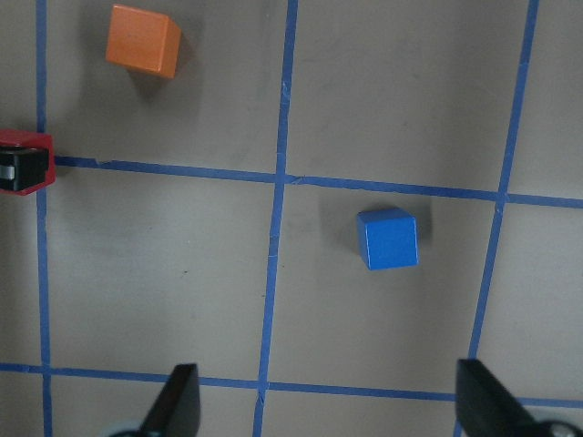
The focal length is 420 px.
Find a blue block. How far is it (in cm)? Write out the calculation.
Location: (387, 232)
Edges: (384, 211), (391, 267)
Apparent size = sqrt((391 - 384)**2 + (267 - 211)**2) = 56 px
True size ~ 5.7 cm
Depth = focal length * true size / apparent size = 420 * 5.7 / 56 = 42.8 cm
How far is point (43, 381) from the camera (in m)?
0.477
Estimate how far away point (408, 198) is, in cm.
44.8
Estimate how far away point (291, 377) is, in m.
0.483
